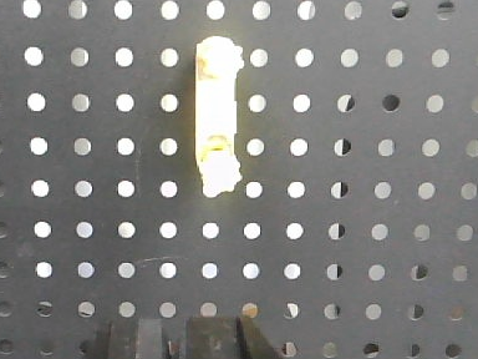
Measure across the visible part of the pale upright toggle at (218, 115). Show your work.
Actual size ≈ 5.4 cm
Edge pixels: (217, 195), (220, 36)
Size in the image = sqrt((220 - 217)^2 + (195 - 36)^2) = 159 px
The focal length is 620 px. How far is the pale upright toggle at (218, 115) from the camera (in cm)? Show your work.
Depth = focal length * actual size / size in the image = 620 * 5.4 / 159 = 21.1 cm
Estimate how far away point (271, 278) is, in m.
0.237
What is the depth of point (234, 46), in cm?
21.5
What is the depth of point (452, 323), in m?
0.242
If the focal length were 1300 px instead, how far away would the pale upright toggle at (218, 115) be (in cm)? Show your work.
Depth = focal length * actual size / size in the image = 1300 * 5.4 / 159 = 44.2 cm
